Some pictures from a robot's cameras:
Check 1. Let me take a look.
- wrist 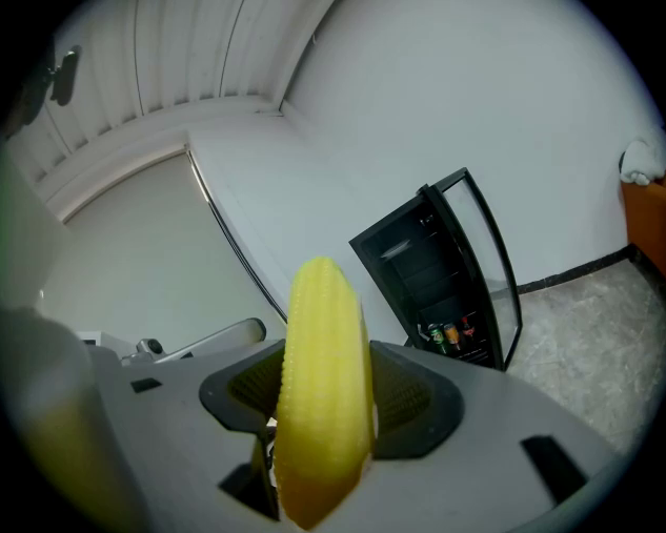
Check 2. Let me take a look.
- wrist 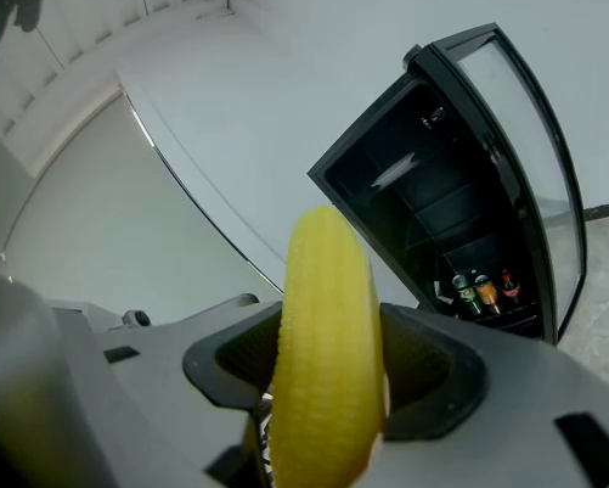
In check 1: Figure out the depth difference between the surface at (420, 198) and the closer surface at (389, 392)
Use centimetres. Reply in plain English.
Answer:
The depth offset of the surface at (420, 198) relative to the surface at (389, 392) is 44.8cm.
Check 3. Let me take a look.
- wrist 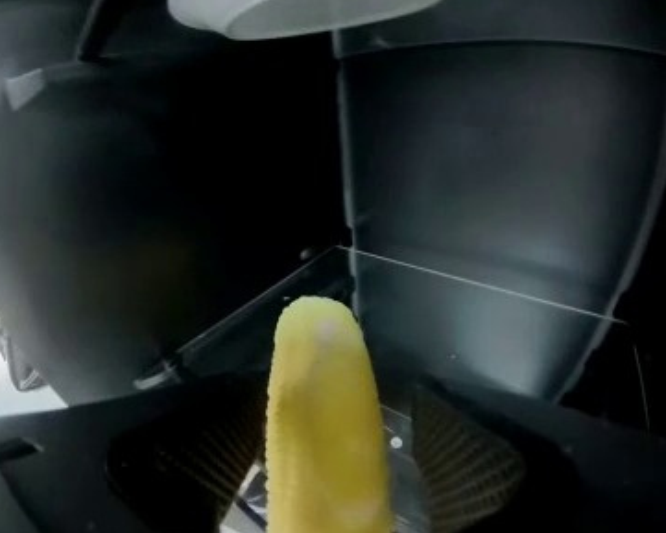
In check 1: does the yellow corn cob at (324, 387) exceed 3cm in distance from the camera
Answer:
Yes
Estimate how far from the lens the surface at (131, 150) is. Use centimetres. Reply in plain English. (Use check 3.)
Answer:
From where the picture was taken, the surface at (131, 150) is about 14.3cm away.
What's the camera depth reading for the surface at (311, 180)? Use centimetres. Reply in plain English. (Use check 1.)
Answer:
Relative to the camera, the surface at (311, 180) sits at a depth of 121.0cm.
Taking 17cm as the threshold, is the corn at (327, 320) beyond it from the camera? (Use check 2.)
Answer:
No
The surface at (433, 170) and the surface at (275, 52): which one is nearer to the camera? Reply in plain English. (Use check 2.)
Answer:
The surface at (433, 170) and the surface at (275, 52) differ in depth, and the closer of them is the surface at (433, 170).
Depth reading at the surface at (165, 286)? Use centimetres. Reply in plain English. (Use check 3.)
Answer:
The surface at (165, 286) is at a depth of 18.9cm.
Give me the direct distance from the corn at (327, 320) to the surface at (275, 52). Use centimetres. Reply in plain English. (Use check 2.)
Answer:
A straight line from the corn at (327, 320) to the surface at (275, 52) would be 152.1cm long.
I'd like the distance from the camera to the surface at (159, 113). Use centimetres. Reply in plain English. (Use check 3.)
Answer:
The range from the camera to the surface at (159, 113) is 14.7cm.
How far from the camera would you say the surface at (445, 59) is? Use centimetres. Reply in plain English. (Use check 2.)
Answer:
Measured from the camera, the surface at (445, 59) is 13.4cm away.
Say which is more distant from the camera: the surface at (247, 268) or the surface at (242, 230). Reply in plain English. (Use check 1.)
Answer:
Between the surface at (242, 230) and the surface at (247, 268), the one that lies farther from the camera is the surface at (247, 268).
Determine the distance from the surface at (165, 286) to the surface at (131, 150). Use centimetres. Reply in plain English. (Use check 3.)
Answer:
Straight-line distance, the surface at (165, 286) to the surface at (131, 150): 9.7cm.
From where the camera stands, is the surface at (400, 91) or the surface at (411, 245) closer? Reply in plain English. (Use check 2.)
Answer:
Of the two, the surface at (400, 91) and the surface at (411, 245), the one nearest the camera is the surface at (400, 91).
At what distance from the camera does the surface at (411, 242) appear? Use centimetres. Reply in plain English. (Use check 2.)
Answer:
The depth of the surface at (411, 242) is 57.2cm.
